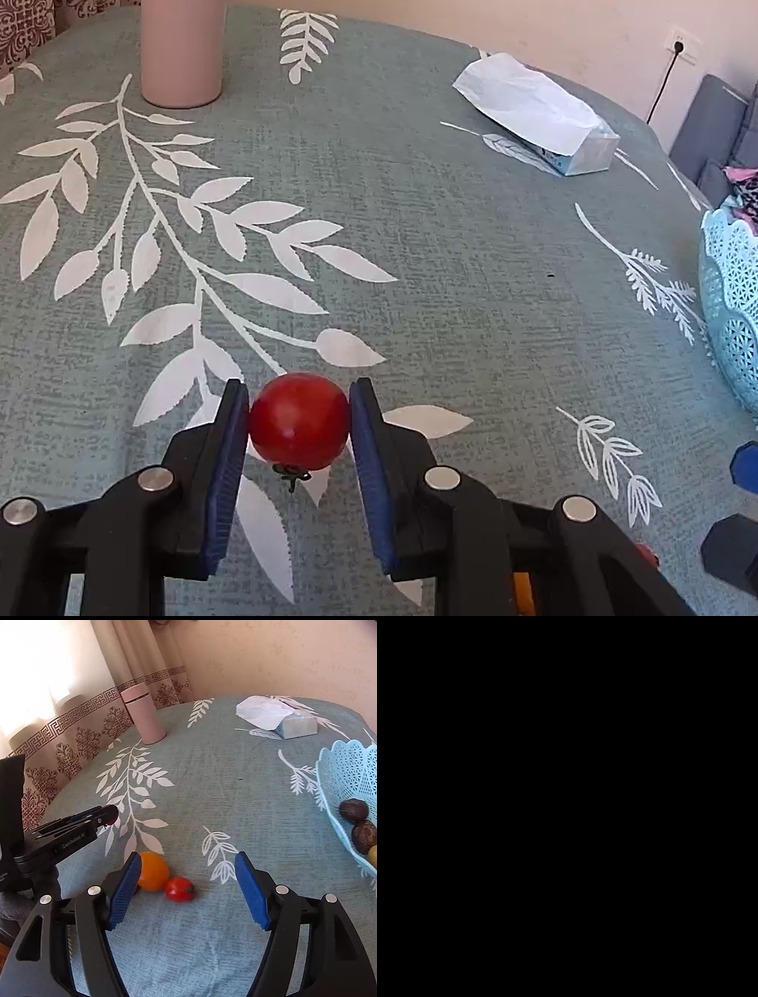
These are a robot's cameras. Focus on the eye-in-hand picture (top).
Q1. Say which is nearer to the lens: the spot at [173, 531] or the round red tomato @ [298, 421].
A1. The spot at [173, 531]

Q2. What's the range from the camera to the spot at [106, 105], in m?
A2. 0.258 m

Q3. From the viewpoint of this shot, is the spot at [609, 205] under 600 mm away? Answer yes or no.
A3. Yes

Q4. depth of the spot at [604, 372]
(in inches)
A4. 8.9 in

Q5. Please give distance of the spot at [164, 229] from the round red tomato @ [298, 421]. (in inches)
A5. 5.4 in

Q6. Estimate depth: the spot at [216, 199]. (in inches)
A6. 8.9 in

